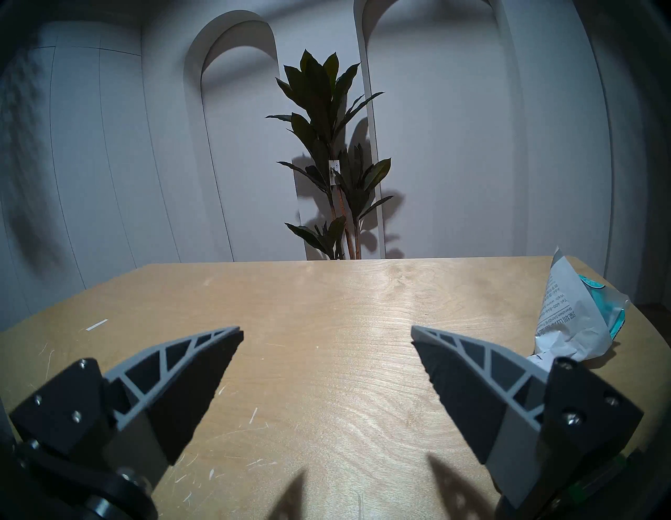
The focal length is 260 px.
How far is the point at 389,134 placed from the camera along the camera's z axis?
1493 millimetres

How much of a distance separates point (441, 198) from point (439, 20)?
1.046 metres

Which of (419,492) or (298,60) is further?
(298,60)

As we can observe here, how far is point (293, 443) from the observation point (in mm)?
174

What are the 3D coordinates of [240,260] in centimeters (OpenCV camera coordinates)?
(-76.2, 1.8, 215.1)

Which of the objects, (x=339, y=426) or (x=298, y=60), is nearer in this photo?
(x=339, y=426)

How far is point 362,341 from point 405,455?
0.138m

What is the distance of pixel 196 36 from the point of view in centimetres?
146.9

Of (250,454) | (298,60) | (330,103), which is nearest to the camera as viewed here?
(250,454)

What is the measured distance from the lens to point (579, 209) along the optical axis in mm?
1092

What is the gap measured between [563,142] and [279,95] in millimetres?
1691

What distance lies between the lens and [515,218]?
136.8 centimetres

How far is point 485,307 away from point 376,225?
121.8 centimetres

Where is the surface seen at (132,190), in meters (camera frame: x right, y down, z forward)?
(-1.455, -0.503, 1.703)

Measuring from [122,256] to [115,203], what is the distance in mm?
379

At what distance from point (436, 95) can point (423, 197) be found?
59.0 cm

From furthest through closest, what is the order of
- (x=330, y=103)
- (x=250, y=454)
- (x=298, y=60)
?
(x=298, y=60) > (x=330, y=103) > (x=250, y=454)

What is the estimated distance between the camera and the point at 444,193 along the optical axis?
4.886ft

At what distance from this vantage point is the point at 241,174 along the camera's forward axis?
6.217 feet

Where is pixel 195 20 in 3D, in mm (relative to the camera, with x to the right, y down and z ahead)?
(-952, -1690, 1423)

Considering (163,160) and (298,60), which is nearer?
(298,60)

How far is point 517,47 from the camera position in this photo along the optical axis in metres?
0.964

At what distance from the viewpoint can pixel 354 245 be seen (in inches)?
60.80
